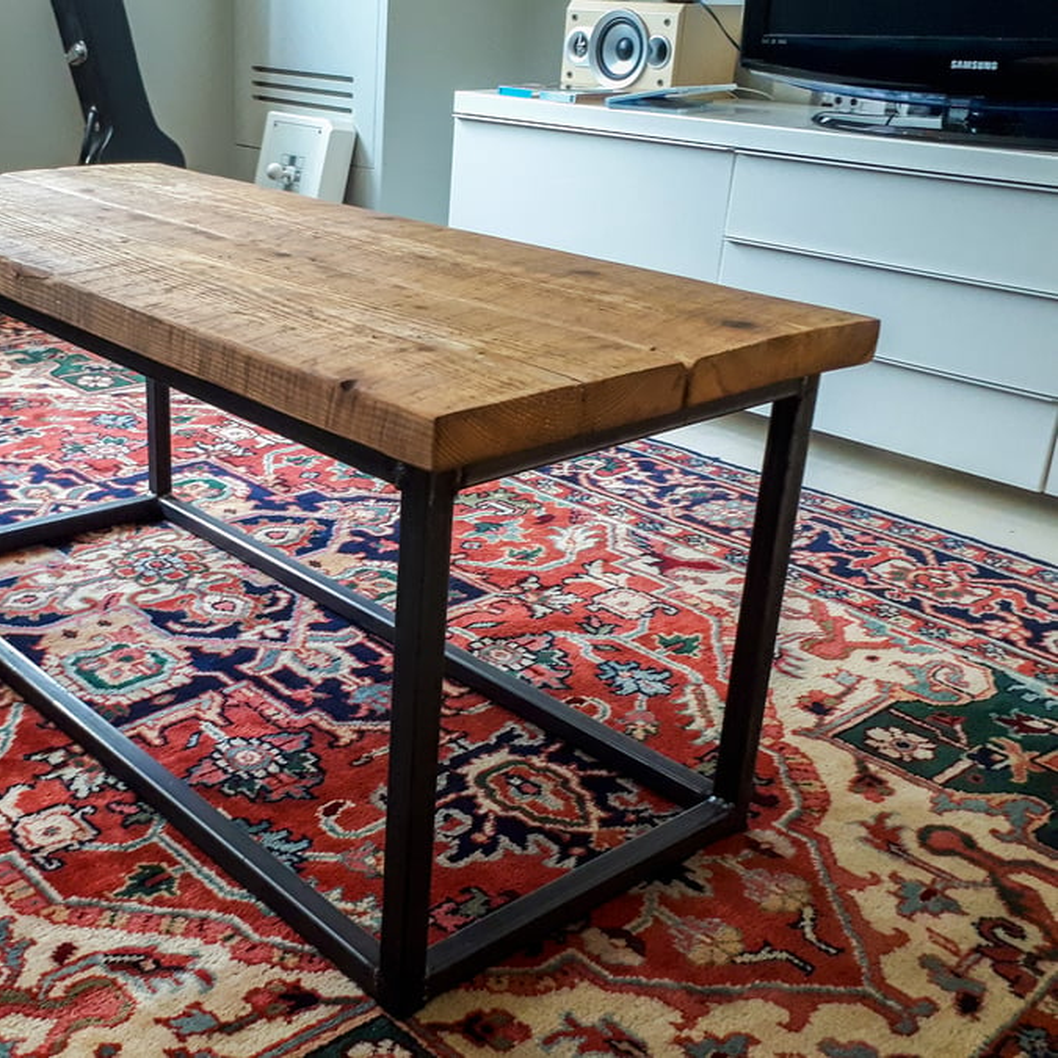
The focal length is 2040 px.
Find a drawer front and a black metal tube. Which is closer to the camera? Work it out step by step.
Drawer front: at (591, 195), depth ≈ 307.6 cm
Black metal tube: at (416, 728), depth ≈ 151.0 cm
Comparison: 151.0 < 307.6
Answer: black metal tube
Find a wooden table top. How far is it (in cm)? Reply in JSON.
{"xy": [351, 306], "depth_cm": 166.3}
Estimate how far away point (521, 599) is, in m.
2.275
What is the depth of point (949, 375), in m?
2.645
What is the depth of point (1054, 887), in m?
1.740
